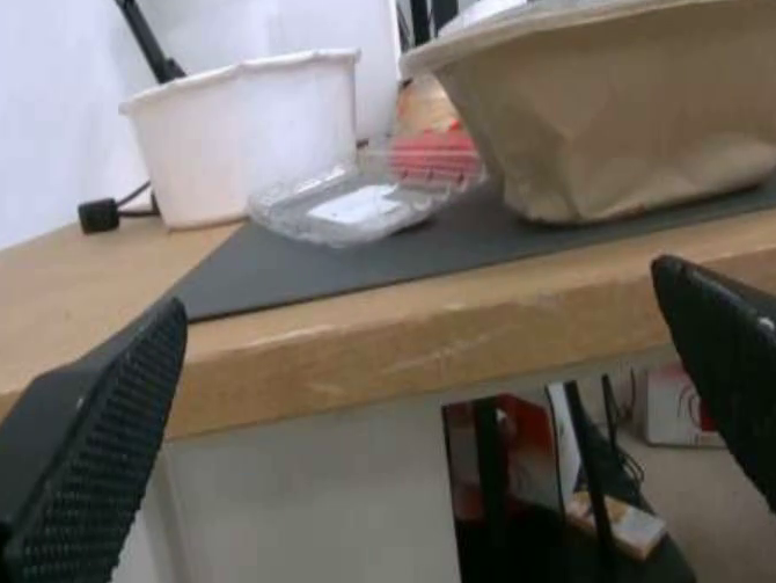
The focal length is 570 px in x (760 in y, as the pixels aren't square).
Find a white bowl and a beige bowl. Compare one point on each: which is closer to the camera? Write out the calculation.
White bowl: at (250, 126), depth ≈ 45.6 cm
Beige bowl: at (621, 97), depth ≈ 20.9 cm
Compare the depths: 20.9 < 45.6
Answer: beige bowl
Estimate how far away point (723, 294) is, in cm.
9.8
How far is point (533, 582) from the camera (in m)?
1.08
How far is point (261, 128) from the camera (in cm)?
45.8
